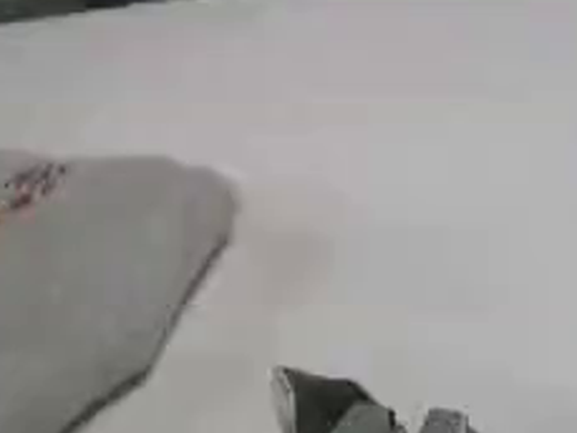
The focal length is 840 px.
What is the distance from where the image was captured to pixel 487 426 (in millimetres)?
273

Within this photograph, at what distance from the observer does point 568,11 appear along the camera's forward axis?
0.484m

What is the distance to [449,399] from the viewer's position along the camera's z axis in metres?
0.284

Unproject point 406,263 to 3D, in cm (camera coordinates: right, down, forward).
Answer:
(4.3, 1.8, 34.3)

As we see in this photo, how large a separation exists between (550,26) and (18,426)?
1.120 ft

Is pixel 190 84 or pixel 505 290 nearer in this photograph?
pixel 505 290

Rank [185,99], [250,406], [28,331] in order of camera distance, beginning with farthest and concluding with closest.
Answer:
[185,99], [28,331], [250,406]

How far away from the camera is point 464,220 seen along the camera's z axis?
35.6 centimetres

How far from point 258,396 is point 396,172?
0.459 feet

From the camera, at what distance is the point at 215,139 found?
0.465 metres

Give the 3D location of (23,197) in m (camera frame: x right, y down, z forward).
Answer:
(-0.144, -0.010, 0.438)

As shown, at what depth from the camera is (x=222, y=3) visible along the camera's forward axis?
633 millimetres

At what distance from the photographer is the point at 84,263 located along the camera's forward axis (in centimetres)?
38.4

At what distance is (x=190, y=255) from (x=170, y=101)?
18.0 cm

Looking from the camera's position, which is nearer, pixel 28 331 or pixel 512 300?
pixel 512 300

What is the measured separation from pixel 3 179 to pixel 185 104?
120mm

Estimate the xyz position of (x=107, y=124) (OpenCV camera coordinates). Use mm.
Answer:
(-114, -58, 516)

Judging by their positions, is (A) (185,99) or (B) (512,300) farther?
(A) (185,99)

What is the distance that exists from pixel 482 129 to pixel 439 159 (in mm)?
27

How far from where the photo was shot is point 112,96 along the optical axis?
1.794ft

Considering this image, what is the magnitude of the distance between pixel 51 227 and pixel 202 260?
0.310ft

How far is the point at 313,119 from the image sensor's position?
456mm

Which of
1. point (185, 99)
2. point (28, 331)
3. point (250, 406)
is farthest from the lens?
point (185, 99)
